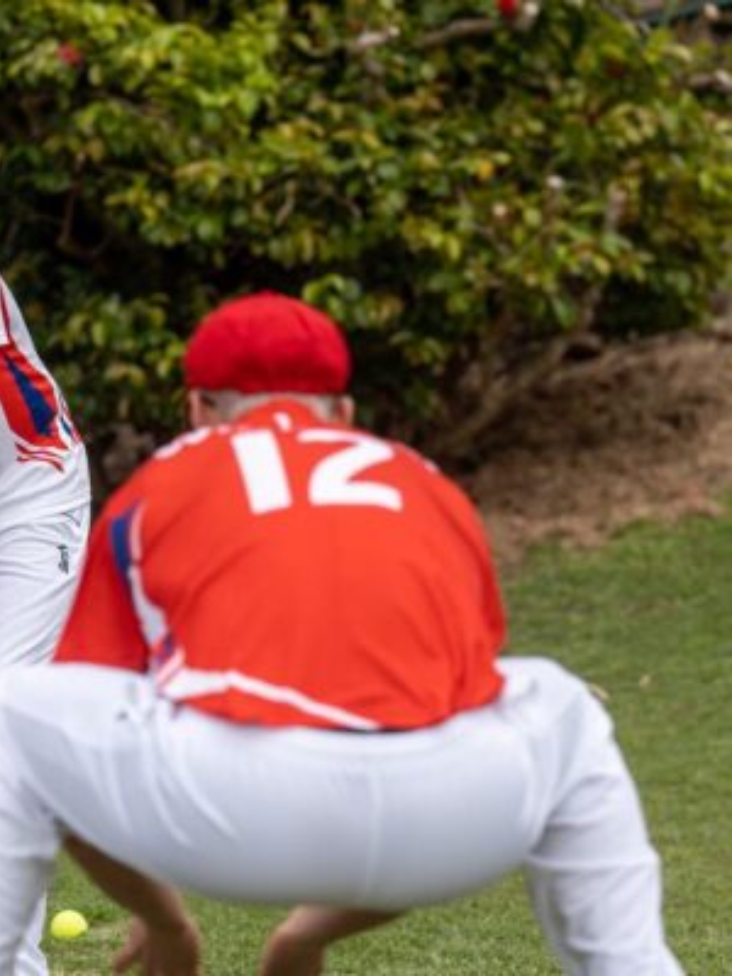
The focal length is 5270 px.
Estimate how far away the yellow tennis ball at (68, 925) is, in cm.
1294.9
